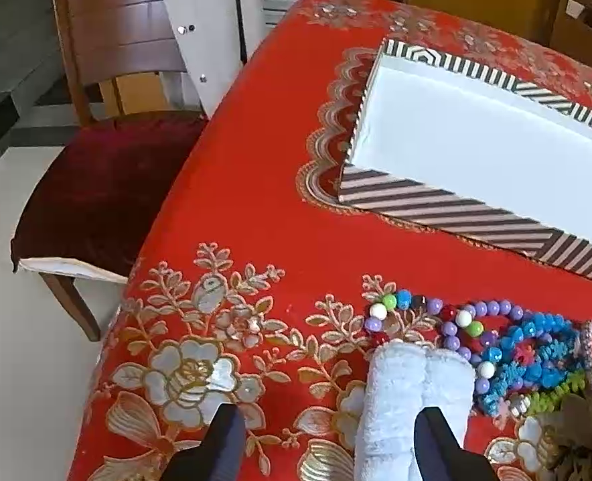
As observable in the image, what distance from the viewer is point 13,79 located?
1683 mm

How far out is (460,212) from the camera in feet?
0.826

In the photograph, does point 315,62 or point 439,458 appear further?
point 315,62

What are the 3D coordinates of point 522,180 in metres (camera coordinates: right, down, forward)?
(0.190, -0.059, 0.315)

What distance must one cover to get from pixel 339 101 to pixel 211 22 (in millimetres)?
568

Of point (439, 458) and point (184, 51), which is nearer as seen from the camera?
point (439, 458)

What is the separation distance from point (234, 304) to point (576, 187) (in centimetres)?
32.1

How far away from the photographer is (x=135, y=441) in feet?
0.589

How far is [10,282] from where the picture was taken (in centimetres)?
111.7

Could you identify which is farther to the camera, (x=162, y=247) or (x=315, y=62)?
(x=315, y=62)

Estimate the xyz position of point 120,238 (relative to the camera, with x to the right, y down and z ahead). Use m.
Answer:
(-0.298, -0.014, 0.663)

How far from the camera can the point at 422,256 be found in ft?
0.848

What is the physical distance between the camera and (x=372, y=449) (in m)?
0.156

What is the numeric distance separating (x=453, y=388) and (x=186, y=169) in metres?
0.243

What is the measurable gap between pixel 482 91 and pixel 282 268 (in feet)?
1.020

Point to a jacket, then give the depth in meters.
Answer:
(213, 1), 0.743 meters

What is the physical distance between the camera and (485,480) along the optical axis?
7.1cm

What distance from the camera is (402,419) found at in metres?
0.159
